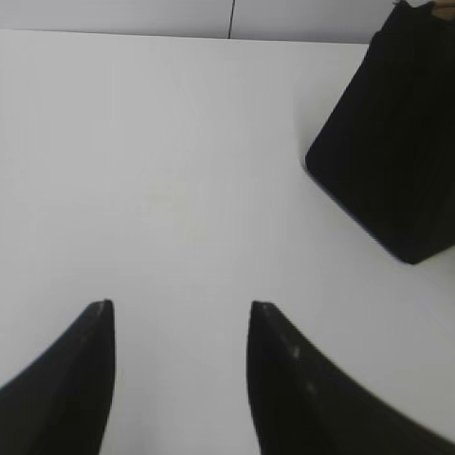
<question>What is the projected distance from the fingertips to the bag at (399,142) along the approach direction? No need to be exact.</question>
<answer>29 cm ahead.</answer>
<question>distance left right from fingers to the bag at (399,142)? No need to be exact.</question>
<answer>Looks like 19 cm to the right.</answer>
